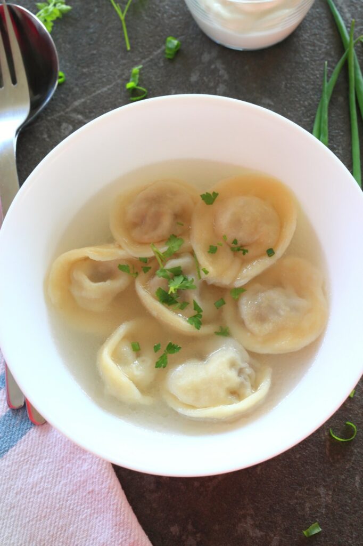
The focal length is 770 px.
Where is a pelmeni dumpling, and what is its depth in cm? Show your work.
Pixel: (243, 227)
Endpoints: (207, 280), (278, 181)
Size in the image = √((278 - 207)² + (280 - 181)²) = 122 px
Actual size ≈ 5.2 cm
Depth = focal length · actual size / size in the image = 770 · 5.2 / 122 = 32.8 cm
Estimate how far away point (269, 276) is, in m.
0.34
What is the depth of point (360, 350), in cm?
28.3
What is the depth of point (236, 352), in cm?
32.2
